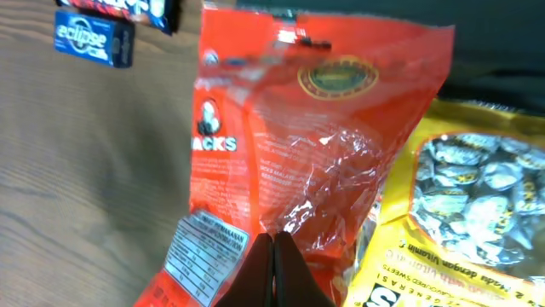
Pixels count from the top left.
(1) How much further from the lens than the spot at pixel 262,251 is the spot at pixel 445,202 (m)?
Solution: Depth difference is 0.064 m.
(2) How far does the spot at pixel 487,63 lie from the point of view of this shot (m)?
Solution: The camera is 0.169 m from the spot at pixel 487,63.
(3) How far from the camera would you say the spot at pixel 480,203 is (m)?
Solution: Looks like 0.137 m.
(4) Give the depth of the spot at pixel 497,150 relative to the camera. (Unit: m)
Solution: Roughly 0.138 m from the viewpoint.
